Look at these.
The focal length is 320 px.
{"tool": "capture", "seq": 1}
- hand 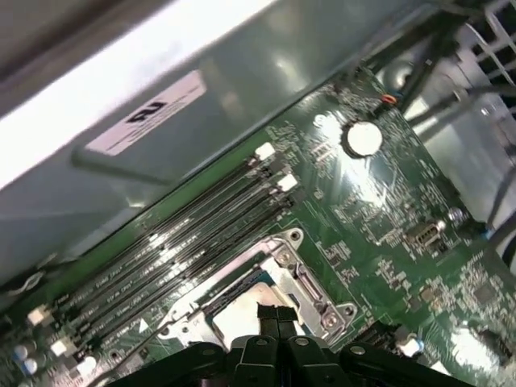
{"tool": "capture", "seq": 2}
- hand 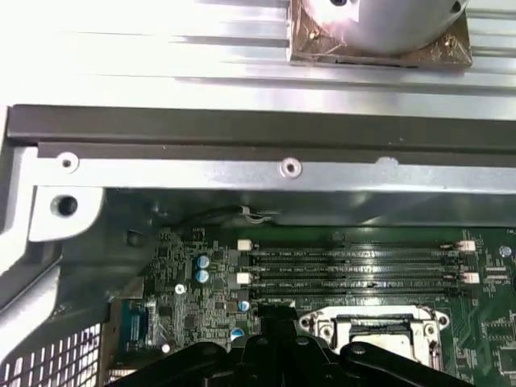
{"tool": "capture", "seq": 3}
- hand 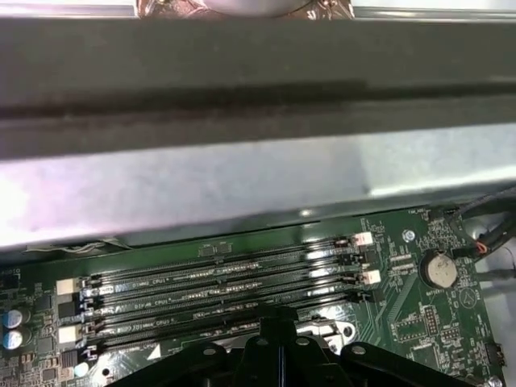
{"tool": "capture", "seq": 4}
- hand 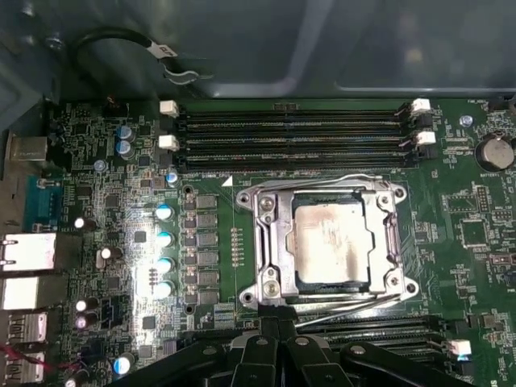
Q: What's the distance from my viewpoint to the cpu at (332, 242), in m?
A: 0.180 meters
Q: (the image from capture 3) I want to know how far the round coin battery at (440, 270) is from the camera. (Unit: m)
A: 0.193 meters
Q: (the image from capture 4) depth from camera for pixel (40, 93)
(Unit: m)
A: 0.141 meters
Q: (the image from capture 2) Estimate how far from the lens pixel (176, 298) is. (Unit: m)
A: 0.211 meters
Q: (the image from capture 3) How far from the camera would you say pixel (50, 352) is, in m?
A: 0.151 meters
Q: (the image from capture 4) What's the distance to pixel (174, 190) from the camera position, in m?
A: 0.187 meters
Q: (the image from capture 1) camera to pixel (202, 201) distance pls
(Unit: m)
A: 0.187 meters
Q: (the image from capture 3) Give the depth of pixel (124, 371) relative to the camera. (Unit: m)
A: 0.155 meters
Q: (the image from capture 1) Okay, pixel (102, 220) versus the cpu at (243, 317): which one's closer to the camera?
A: Pixel (102, 220)
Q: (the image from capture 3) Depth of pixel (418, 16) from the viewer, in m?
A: 0.268 meters
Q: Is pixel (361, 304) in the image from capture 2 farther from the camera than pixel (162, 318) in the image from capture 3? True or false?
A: True
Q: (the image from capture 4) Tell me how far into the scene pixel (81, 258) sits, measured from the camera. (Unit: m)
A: 0.176 meters
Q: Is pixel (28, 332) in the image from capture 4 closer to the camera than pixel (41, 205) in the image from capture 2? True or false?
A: False
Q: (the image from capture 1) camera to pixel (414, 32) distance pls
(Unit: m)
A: 0.211 meters
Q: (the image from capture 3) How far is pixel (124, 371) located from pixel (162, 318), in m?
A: 0.030 meters
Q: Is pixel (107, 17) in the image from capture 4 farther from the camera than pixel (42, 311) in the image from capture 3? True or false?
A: False
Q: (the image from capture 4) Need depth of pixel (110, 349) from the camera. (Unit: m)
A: 0.169 meters
